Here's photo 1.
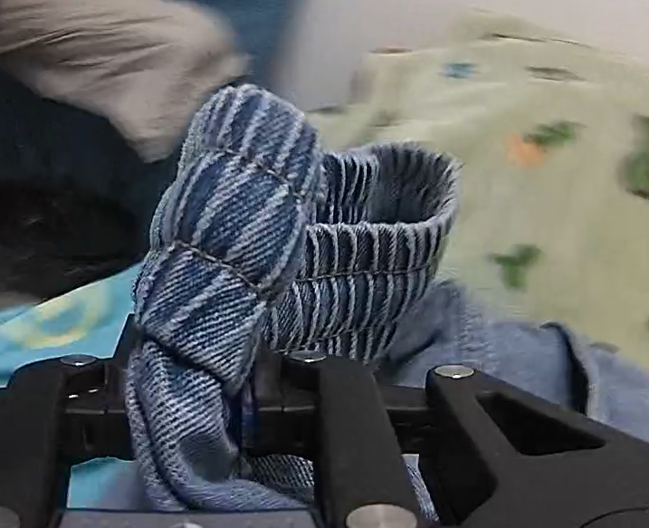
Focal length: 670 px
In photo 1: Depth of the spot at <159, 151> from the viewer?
73.5cm
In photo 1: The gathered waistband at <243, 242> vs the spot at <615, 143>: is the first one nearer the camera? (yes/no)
yes
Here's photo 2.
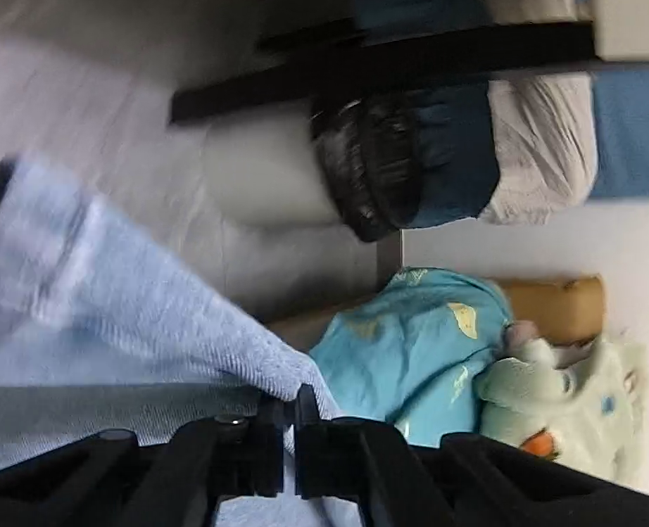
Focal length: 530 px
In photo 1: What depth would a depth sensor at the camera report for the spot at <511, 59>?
74.4cm
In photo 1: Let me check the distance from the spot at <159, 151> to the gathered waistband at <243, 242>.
65.9cm
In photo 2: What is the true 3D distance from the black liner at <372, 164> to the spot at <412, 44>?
16.6cm
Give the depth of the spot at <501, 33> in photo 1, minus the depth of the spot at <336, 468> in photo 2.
82.9cm
